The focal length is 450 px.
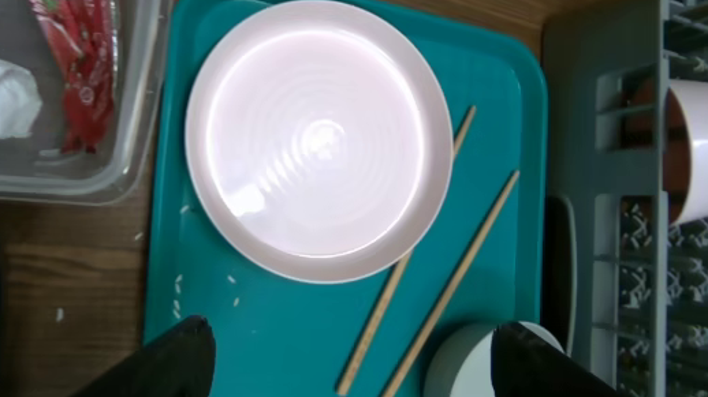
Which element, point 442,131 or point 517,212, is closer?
point 442,131

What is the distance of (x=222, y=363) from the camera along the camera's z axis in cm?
28.2

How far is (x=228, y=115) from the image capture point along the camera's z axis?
27.9 centimetres

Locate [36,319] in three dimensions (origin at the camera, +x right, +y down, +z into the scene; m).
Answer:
(-0.174, 0.067, 0.244)

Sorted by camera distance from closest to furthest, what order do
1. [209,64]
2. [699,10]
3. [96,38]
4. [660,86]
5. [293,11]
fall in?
1. [96,38]
2. [209,64]
3. [293,11]
4. [660,86]
5. [699,10]

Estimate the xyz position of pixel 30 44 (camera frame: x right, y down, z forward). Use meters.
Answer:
(-0.171, -0.082, 0.230)

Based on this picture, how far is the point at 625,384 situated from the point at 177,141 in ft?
1.178

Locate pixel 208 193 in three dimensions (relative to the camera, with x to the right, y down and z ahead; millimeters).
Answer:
(-87, -3, 267)

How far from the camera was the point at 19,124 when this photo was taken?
212 millimetres

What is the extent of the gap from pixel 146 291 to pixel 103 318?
3.0 centimetres

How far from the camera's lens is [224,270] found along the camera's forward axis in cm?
28.3

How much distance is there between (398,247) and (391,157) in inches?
2.60

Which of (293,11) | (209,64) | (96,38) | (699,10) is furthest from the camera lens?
(699,10)

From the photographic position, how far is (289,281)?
299 mm

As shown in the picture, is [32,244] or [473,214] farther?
[473,214]

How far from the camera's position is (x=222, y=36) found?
280 millimetres

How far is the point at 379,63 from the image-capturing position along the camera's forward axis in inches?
12.54

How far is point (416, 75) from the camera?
1.058 feet

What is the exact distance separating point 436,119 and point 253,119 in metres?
0.133

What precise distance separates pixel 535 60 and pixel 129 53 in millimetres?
319

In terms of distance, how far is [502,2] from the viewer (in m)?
0.381

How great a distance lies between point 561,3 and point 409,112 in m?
0.211
